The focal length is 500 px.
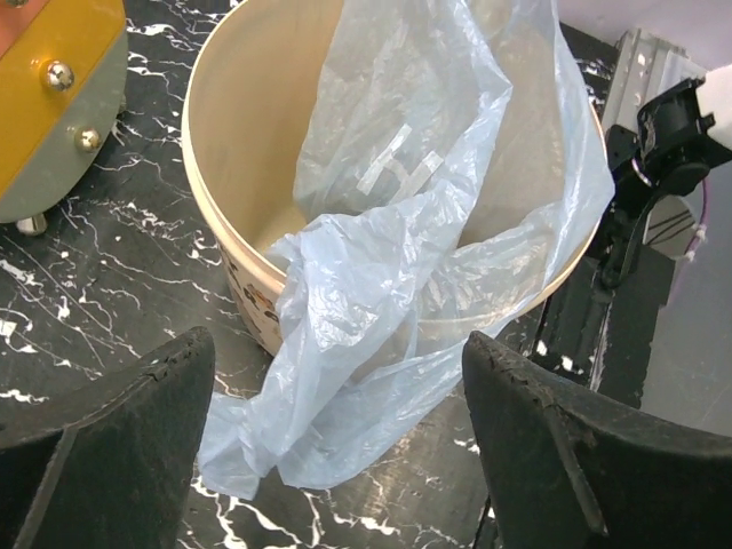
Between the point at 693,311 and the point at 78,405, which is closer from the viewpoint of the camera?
the point at 78,405

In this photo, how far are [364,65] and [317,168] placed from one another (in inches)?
3.03

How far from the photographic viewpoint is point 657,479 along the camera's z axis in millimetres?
58

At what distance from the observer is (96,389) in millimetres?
93

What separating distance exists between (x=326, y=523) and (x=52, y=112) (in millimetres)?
400

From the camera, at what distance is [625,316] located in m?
0.542

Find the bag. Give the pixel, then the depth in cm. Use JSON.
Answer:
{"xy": [407, 275], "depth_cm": 18.9}

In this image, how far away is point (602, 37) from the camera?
0.727 meters

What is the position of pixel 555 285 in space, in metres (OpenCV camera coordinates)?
(0.092, 0.005, 0.245)

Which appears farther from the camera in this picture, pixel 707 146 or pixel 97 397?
pixel 707 146

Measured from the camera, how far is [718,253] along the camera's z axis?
1.971 feet

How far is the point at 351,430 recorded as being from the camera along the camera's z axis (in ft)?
0.699

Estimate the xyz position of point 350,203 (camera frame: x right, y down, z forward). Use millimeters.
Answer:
(-11, -51, 353)

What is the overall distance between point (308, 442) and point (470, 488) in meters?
0.286

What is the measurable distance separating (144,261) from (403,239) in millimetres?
345

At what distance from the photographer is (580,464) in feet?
0.251

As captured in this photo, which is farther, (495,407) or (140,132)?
(140,132)

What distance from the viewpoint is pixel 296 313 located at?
0.183m
